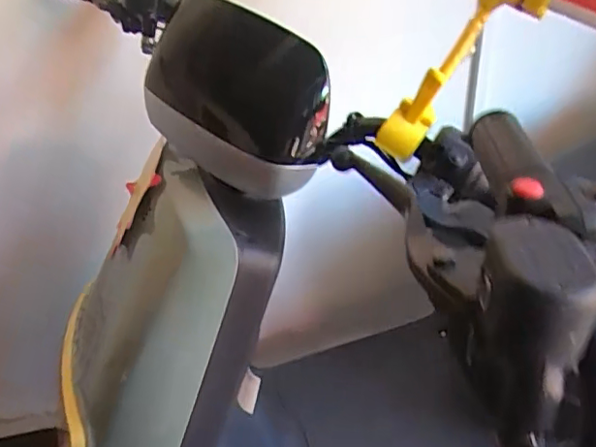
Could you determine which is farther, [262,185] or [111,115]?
[111,115]

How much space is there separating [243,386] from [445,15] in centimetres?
49.7

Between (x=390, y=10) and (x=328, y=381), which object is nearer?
(x=390, y=10)

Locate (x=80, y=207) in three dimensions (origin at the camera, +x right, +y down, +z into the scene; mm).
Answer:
(-428, -33, 1105)

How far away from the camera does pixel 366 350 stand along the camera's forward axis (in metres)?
1.141

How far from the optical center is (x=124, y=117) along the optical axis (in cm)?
92.0

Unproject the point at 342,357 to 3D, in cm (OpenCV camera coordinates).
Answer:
(8.9, 26.7, 113.1)

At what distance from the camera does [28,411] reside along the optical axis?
4.220ft

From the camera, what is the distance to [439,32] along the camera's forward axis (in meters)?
0.634

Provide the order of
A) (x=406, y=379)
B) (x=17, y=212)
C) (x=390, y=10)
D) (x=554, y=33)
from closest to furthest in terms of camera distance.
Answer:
(x=390, y=10) < (x=554, y=33) < (x=406, y=379) < (x=17, y=212)

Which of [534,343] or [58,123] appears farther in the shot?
[58,123]

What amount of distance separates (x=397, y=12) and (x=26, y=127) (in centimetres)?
80.0

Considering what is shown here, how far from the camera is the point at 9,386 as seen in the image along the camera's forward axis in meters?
1.288

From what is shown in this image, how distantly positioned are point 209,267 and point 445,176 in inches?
10.19

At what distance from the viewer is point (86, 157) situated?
1.031m

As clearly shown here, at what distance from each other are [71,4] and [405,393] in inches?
32.93

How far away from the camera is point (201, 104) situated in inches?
26.76

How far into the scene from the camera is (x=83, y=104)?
960mm

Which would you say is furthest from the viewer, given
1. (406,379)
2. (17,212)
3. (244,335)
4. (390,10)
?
(17,212)

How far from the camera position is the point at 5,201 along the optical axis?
1158mm

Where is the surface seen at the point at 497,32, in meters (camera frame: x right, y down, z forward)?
(0.184, -0.176, 0.520)

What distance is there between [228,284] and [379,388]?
21.21 inches

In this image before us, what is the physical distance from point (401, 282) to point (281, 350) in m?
0.409
